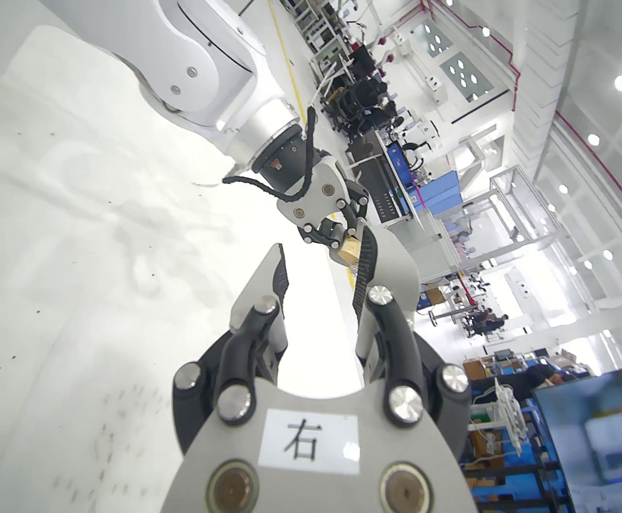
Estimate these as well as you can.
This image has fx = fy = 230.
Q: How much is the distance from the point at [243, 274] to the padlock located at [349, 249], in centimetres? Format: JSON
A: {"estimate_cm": 22.1}
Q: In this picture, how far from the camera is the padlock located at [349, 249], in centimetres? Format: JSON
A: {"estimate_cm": 23.7}
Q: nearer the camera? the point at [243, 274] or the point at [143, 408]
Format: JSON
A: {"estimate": "point at [143, 408]"}
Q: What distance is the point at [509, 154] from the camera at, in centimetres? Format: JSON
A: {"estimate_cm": 557.2}
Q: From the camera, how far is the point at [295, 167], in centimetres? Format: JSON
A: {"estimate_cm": 21.2}
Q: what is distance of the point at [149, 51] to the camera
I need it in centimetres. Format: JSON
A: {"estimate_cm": 14.0}
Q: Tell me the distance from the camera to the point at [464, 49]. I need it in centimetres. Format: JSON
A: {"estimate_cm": 520.2}
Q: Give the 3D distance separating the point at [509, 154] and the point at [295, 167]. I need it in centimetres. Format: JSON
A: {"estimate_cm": 741.6}
